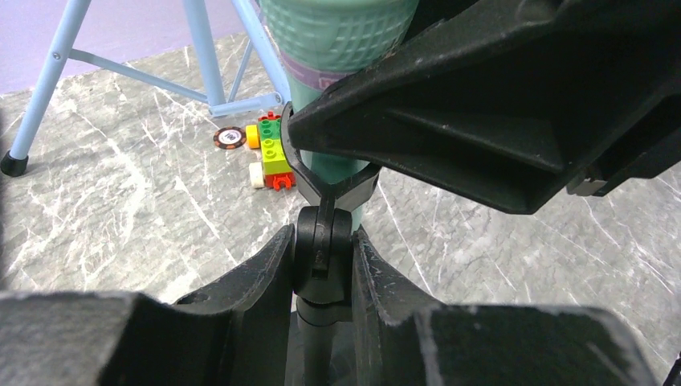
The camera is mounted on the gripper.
Input: how far do I still have to push forward to be even with the multicoloured block toy
Use inches. Reply in plain English.
Output: Measured along the approach axis, the fingertips are short of the multicoloured block toy by 6 inches.
Input: Teleop check — nudging the hand 7 inches forward, would it still be short of the poker chip? (yes/no)
Output: yes
Input: Looking at this frame, how far are the fingertips from the mint-green toy microphone, in inches? Reply in plain English.
Output: The mint-green toy microphone sits 3 inches from the gripper's fingertips.
Input: Is the multicoloured block toy leftwards compared to the claw? (yes/no)
Output: yes
